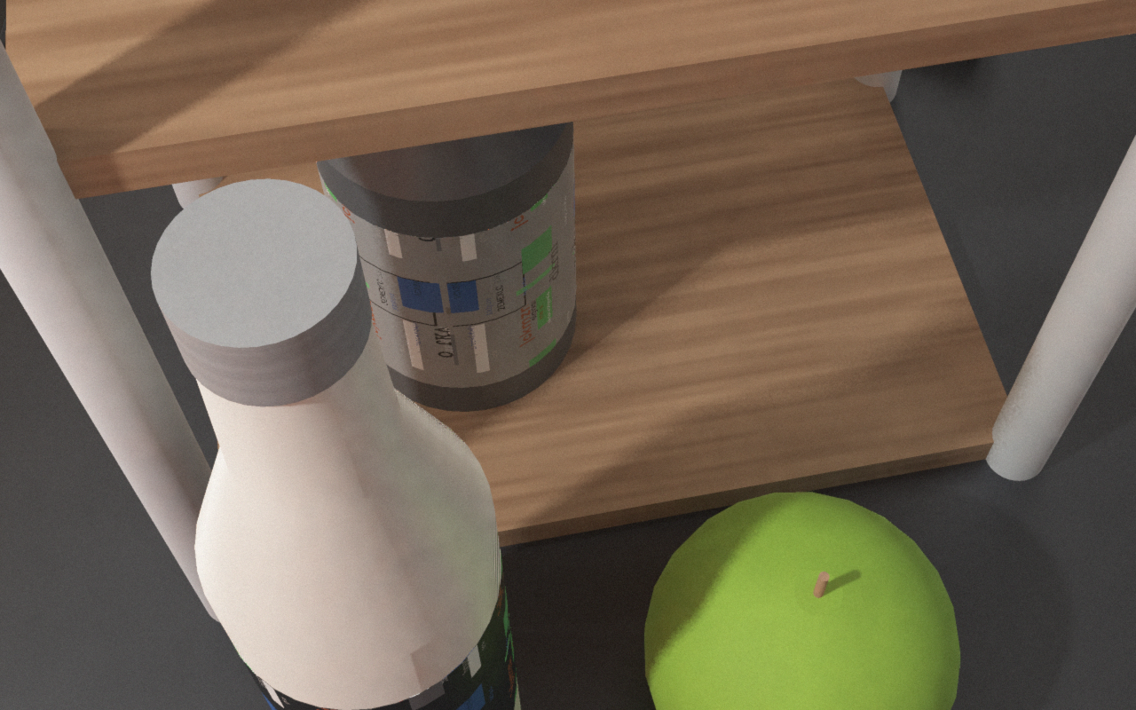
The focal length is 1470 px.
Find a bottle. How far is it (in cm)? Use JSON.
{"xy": [327, 472], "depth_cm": 24.1}
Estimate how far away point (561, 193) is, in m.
0.391
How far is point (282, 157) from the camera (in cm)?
27.4
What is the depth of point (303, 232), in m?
0.217
